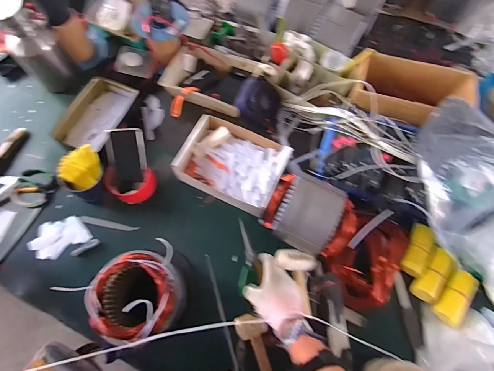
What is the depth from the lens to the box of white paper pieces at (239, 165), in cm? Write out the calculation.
Opposite edges: (184, 142), (277, 184)
True size across the view: about 25.8 cm
Size in pixels = sqrt((277 - 184)^2 + (184 - 142)^2) = 102 px
Focal length: about 290 px
Distance = focal length * true size / size in pixels = 290 * 25.8 / 102 = 73.4 cm
